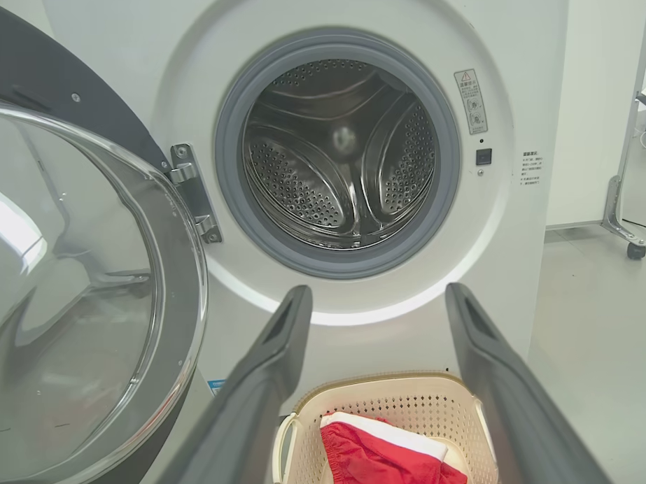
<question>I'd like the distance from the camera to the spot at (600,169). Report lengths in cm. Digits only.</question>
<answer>94.8</answer>
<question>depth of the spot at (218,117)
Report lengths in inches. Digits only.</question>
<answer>17.1</answer>
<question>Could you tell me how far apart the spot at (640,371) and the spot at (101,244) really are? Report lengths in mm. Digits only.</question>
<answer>888</answer>
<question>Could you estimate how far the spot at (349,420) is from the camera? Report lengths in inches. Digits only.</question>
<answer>19.0</answer>
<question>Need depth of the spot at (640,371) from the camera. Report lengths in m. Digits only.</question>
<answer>0.583</answer>
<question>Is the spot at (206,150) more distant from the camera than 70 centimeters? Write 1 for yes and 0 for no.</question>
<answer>0</answer>
